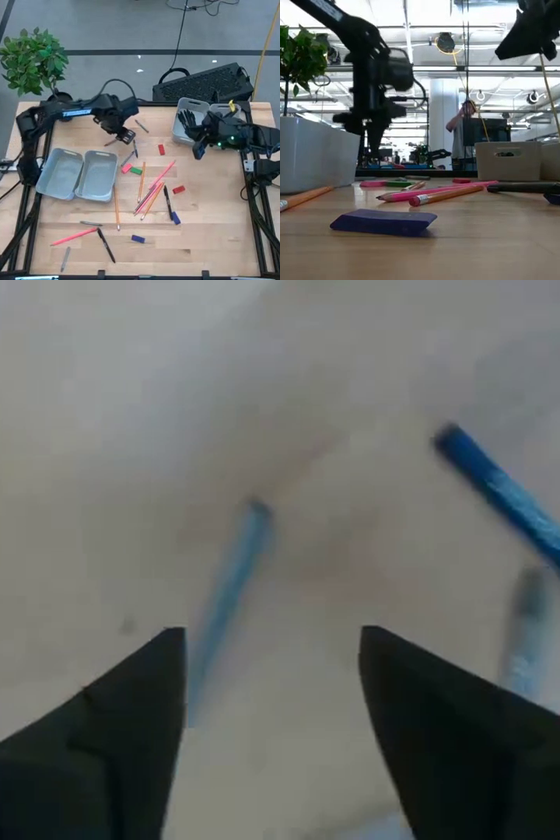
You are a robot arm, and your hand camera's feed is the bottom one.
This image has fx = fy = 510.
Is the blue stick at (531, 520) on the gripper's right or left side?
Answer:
From what I can see, right.
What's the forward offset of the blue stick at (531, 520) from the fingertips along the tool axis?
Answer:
Something like 5.1 centimeters.
